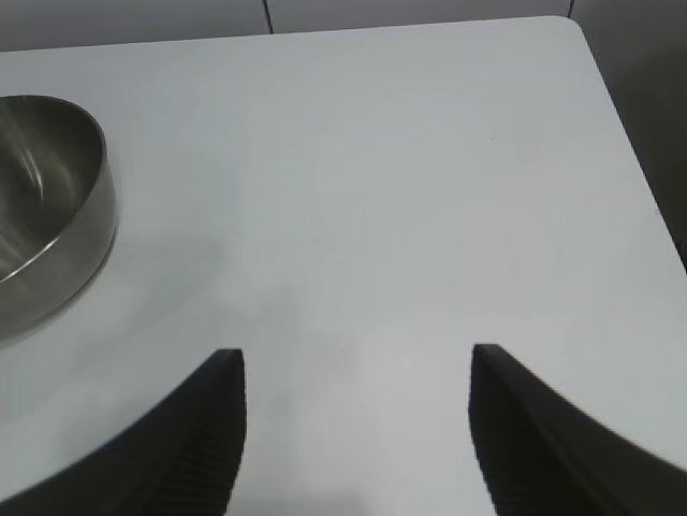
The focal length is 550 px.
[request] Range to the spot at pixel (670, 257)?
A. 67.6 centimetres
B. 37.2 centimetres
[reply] B
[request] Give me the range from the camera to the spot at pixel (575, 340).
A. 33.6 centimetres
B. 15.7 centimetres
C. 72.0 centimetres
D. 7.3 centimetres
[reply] A
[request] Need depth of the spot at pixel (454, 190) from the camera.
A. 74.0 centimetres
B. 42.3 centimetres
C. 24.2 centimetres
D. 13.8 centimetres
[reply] B
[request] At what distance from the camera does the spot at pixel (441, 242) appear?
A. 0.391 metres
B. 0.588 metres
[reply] A
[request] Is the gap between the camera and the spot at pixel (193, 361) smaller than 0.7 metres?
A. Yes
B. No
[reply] A
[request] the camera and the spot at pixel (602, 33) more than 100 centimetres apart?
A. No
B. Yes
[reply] A
